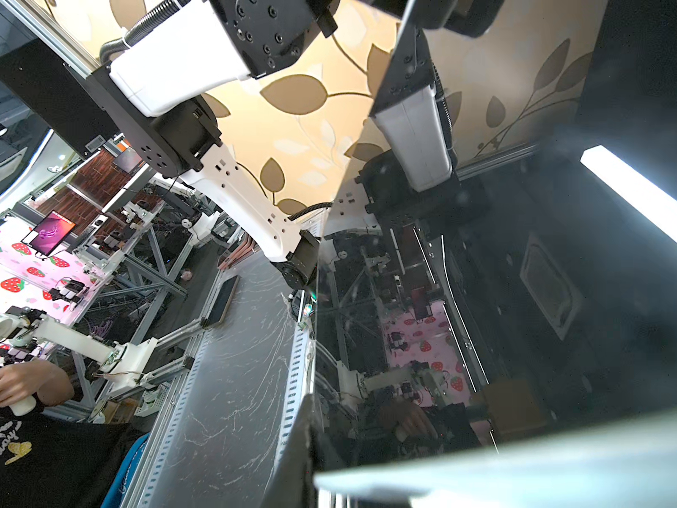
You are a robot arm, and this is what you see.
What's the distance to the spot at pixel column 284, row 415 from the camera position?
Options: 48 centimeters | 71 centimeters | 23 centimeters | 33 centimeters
48 centimeters
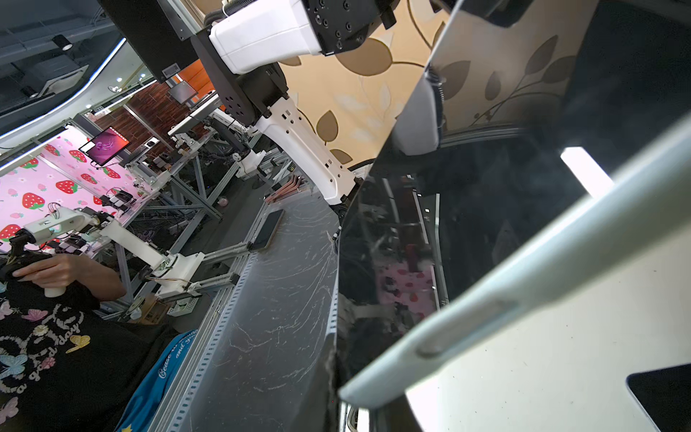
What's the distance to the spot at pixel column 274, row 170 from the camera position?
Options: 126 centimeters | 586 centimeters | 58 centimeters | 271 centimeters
126 centimeters
